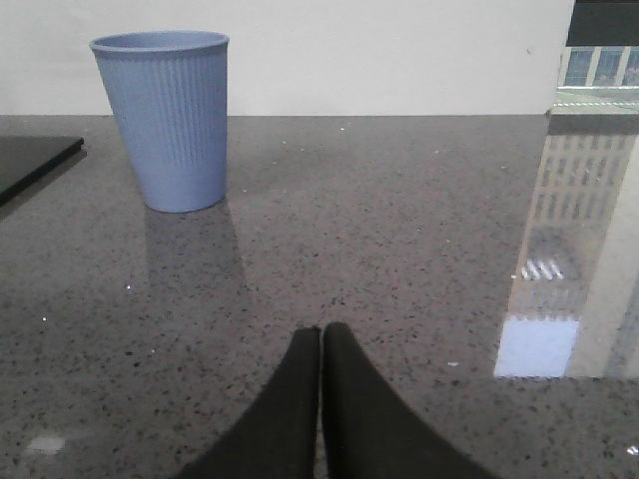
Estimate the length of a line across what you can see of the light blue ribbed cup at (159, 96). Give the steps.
Actual size ≈ 12.2 cm
Endpoints: (159, 32), (159, 210)
Size in pixels = 210 - 32 = 178 px
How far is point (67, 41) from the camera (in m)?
0.521
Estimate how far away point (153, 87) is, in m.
0.278
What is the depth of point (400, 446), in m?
0.063
